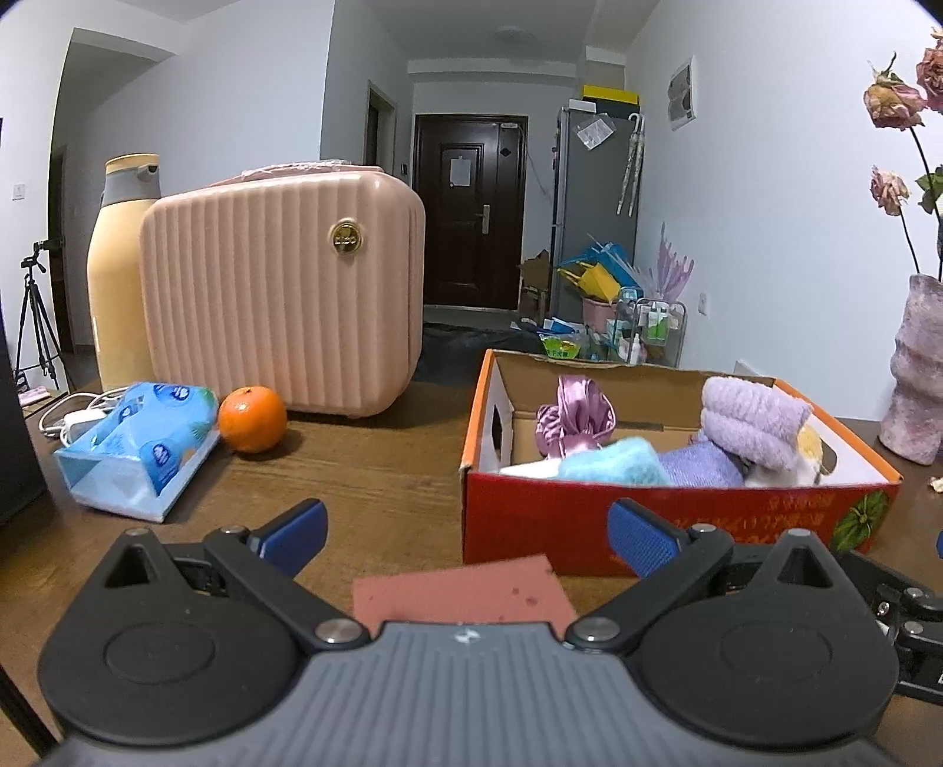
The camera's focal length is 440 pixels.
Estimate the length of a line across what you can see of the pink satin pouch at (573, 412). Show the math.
Physical span ≈ 7.1 cm
Edge pixels: (535, 423), (611, 403)
Apparent span = √((611 - 535)² + (423 - 403)²) = 79 px
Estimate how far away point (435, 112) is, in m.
4.006
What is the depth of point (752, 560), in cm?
8.2
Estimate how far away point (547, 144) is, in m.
4.065
